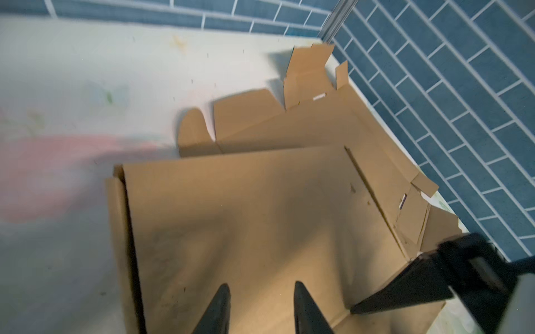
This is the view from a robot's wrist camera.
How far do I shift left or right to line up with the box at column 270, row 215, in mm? 11 mm right to line up with the box at column 270, row 215.
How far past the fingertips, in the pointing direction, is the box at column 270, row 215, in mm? Something like 82 mm.
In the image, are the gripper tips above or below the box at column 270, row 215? The gripper tips appear below the box at column 270, row 215 in the image.
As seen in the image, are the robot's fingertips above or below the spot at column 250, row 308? In the image, the robot's fingertips are above the spot at column 250, row 308.
